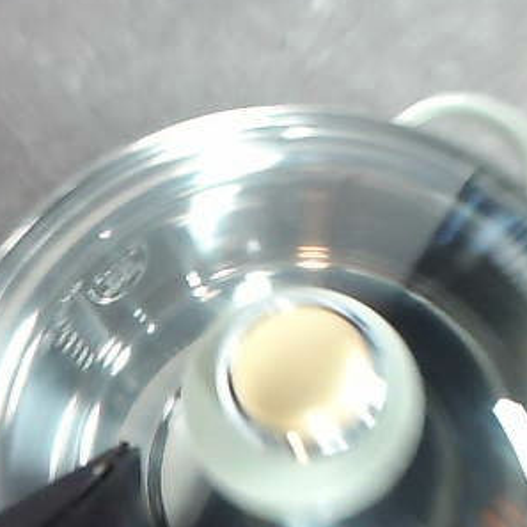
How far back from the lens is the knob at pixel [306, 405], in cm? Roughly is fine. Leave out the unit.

21

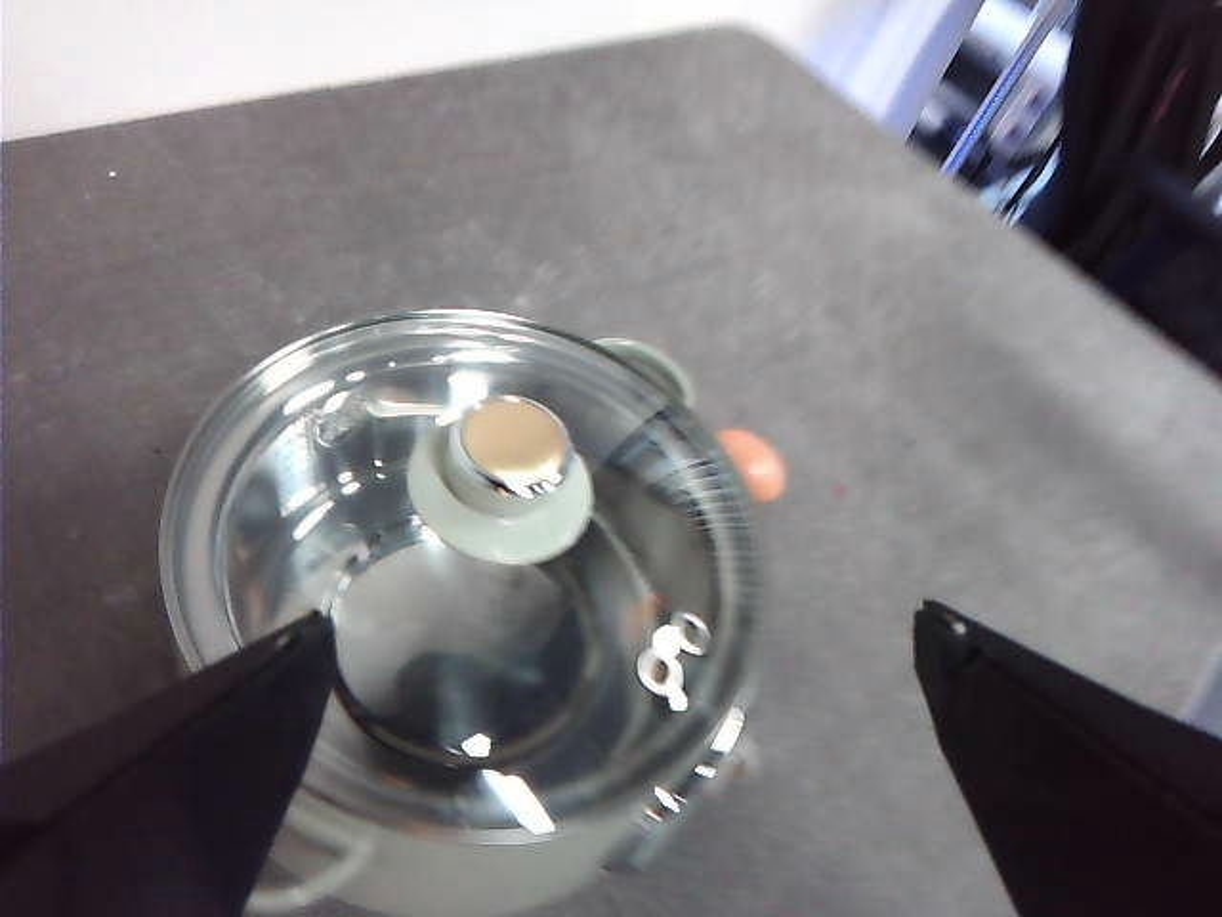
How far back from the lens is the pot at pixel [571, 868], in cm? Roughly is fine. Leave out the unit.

30

